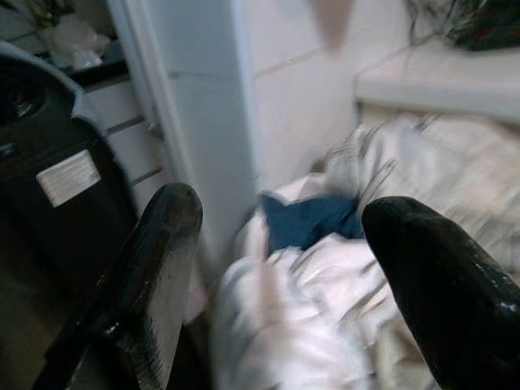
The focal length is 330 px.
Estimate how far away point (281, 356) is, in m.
0.214
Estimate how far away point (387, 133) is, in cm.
34.5
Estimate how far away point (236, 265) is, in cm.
26.7
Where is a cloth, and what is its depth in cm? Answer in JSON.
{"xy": [453, 162], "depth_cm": 31.2}
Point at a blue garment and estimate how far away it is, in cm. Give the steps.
Position in the image: (298, 223)
Opposite edges: (267, 224), (355, 213)
Size in the image = sqrt((355 - 267)**2 + (224 - 213)**2) = 89 px
Real size ~ 8.7 cm
Depth = focal length * real size / size in the image = 330 * 8.7 / 89 = 32.3 cm
